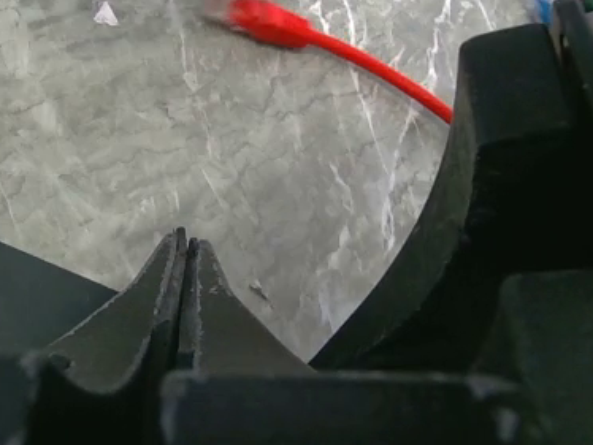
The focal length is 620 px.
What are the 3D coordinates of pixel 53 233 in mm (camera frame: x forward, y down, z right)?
(162, 3, -66)

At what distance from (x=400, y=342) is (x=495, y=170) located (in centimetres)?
4.1

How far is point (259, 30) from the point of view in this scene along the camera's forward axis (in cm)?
23.0

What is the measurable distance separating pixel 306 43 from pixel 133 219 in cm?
11.0

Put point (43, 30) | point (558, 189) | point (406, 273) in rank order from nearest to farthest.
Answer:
point (558, 189) < point (406, 273) < point (43, 30)

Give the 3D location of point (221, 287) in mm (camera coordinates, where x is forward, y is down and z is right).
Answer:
(109, 11, -13)

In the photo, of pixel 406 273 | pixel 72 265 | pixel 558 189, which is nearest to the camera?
pixel 558 189

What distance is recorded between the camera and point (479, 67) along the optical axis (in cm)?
7.8

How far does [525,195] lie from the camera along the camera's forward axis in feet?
0.253

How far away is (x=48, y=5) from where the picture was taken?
0.613 ft

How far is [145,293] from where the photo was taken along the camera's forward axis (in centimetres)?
10.3

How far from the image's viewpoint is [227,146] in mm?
206

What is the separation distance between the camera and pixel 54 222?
163 mm

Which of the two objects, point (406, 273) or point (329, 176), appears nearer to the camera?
point (406, 273)

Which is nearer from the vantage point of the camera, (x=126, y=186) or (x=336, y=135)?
(x=126, y=186)

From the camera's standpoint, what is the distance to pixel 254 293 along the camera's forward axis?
0.191 metres

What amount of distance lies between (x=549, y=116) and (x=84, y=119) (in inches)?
5.62

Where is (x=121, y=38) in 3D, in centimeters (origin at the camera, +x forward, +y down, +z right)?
(19.8, -6.1, -5.8)

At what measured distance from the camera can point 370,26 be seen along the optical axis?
0.275 m

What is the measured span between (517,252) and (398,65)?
0.672 ft
